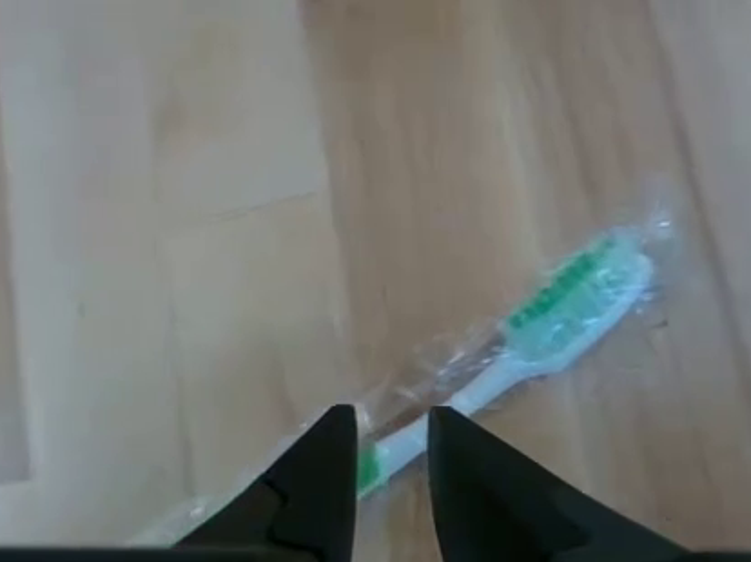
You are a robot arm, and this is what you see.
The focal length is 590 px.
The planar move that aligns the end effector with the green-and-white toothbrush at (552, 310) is 3.3 cm right and 1.7 cm up.
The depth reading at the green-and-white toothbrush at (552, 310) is 12.0 cm.
